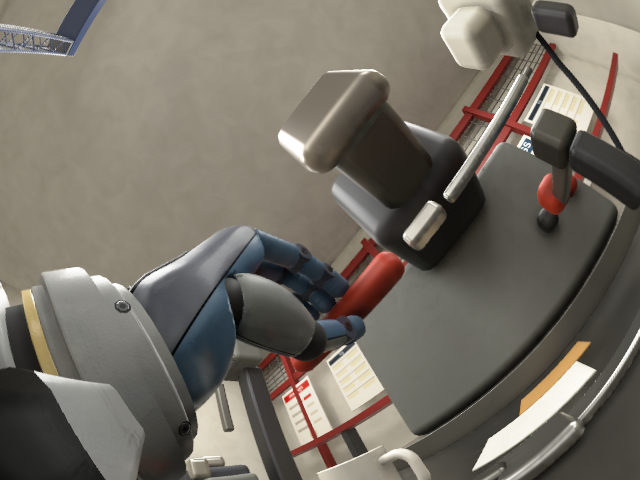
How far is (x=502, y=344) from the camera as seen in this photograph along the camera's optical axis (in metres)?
0.366

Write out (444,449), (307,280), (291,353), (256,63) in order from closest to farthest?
(291,353)
(307,280)
(444,449)
(256,63)

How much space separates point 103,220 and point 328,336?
3.502 metres

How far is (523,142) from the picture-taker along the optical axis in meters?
2.116

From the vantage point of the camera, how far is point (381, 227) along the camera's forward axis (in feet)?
1.425

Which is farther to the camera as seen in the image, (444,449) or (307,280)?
(444,449)

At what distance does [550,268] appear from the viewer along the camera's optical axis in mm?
338

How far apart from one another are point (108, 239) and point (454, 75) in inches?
223.34

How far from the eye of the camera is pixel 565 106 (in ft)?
5.461

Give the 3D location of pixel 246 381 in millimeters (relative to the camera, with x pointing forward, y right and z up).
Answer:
(1910, -661, -1272)

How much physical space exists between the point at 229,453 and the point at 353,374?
99.44 inches

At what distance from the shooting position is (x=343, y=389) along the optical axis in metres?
2.868

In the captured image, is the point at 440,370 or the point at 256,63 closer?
the point at 440,370

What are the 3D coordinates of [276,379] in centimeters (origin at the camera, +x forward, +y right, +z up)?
(397.0, -79.1, -253.7)

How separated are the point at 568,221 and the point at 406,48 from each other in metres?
3.449

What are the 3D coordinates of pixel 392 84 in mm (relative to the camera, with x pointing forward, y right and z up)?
(2798, 981, 2104)

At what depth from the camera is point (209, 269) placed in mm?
74

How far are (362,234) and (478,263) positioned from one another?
3.540 meters

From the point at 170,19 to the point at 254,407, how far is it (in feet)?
12.340

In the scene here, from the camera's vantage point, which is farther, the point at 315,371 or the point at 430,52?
the point at 315,371

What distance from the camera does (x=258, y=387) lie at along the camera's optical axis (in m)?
1.902

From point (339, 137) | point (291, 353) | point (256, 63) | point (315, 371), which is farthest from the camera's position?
point (315, 371)

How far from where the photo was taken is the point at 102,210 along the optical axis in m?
2.211
